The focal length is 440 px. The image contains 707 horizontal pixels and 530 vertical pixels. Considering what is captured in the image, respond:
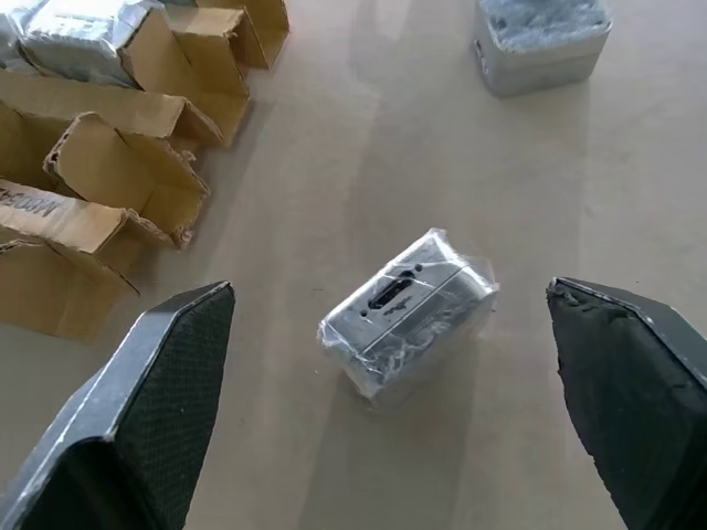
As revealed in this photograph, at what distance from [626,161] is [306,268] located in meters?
0.132

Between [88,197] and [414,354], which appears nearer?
[414,354]

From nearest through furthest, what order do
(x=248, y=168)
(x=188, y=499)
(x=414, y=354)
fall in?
(x=188, y=499) → (x=414, y=354) → (x=248, y=168)

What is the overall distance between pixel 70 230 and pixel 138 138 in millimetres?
41

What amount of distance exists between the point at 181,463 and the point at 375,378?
5.3cm

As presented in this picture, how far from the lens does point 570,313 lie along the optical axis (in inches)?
3.58

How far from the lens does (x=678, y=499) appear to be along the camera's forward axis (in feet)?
0.199

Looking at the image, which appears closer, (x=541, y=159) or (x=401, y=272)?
(x=401, y=272)

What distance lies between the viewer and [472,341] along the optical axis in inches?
5.72

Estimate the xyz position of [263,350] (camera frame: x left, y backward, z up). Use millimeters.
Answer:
(30, -154, -30)

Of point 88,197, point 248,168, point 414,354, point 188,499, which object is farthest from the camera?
point 248,168

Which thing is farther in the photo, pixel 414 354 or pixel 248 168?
pixel 248 168

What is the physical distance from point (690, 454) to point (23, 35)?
228mm

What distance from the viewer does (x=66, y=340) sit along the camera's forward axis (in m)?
0.165

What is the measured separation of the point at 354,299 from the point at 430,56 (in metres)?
0.145

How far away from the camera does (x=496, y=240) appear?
0.531 ft

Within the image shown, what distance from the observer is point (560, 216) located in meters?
0.163

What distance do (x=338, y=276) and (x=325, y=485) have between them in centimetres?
7.0

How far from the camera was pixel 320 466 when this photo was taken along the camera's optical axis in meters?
0.135

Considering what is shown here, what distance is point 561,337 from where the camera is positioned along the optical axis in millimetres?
94

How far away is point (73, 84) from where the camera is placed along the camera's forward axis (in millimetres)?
170

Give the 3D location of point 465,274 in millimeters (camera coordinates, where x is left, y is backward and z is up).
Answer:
(-32, -118, -3)

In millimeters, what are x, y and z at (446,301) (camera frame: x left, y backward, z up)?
(-26, -115, -10)
